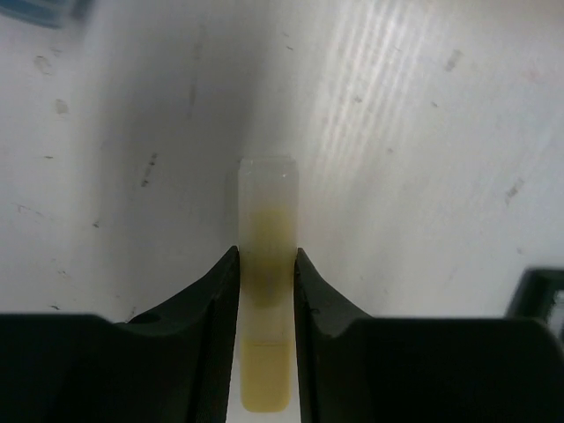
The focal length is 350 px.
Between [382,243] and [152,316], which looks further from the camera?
[382,243]

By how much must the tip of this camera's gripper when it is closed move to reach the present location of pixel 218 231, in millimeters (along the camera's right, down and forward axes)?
(-22, -10, 5)

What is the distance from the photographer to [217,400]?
3.61 inches

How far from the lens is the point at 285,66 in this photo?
127 millimetres

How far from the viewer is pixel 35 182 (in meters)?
0.146

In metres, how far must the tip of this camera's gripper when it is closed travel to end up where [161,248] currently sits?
0.050

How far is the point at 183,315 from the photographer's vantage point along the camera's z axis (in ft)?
0.257

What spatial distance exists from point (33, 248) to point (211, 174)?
0.306ft

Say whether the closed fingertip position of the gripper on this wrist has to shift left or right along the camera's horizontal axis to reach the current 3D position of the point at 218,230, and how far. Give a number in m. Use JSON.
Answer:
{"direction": "left", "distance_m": 0.022}

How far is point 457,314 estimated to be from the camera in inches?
6.76

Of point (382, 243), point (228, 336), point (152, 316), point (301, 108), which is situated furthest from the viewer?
point (382, 243)

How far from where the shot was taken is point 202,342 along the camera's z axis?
0.075m

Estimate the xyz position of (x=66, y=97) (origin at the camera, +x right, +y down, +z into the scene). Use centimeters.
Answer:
(-8.4, -4.6, 13.2)

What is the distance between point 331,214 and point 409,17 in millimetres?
79

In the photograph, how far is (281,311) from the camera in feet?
0.519

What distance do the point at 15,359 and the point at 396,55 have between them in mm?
135

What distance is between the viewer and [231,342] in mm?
115

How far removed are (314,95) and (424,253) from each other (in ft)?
0.285

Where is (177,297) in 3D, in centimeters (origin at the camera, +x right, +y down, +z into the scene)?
(-2.8, 2.2, 9.2)

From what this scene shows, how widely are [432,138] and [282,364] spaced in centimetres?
12.1

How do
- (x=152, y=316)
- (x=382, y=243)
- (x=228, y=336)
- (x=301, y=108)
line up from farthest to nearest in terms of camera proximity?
(x=382, y=243)
(x=301, y=108)
(x=228, y=336)
(x=152, y=316)

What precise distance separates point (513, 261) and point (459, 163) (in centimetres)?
5.8

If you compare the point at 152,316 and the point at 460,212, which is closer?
the point at 152,316

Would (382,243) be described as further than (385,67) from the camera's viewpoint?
Yes

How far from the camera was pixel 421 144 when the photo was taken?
138 millimetres

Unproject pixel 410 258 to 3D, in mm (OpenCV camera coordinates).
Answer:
(59, 19, 159)

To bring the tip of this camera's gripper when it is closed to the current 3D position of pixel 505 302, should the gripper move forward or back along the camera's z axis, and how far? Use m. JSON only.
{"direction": "forward", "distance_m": 0.019}
